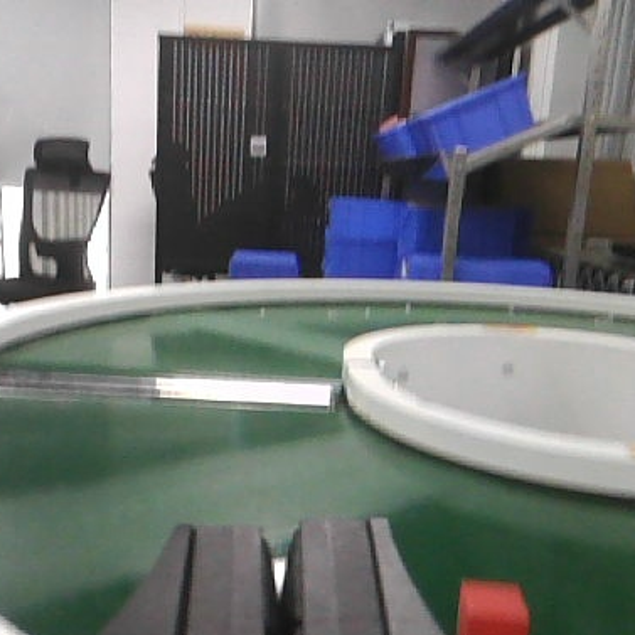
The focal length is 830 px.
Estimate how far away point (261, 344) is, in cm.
134.8
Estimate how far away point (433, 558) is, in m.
0.622
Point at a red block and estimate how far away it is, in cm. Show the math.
Pixel: (494, 613)
Opposite edges: (457, 624), (527, 631)
Span in pixels = √((527 − 457)² + (631 − 624)²) = 70 px
Real span ≈ 4.0 cm
Distance from the camera = focal length × real span ÷ span in pixels = 830 × 4.0 ÷ 70 = 47.4 cm
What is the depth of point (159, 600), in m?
0.103
